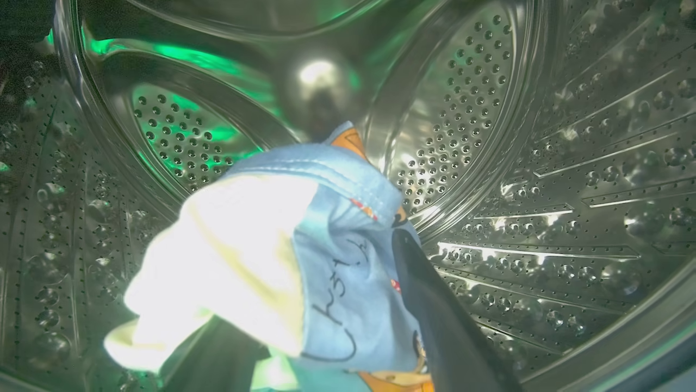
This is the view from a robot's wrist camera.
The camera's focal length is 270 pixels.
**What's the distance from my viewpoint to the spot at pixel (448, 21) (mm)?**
I'd say 272 mm.

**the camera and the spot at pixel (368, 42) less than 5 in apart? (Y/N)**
N

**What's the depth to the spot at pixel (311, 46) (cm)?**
Its depth is about 26.6 cm.

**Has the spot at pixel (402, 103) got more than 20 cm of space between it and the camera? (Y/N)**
Y

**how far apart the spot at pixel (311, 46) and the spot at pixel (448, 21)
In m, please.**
My estimate is 0.146 m.

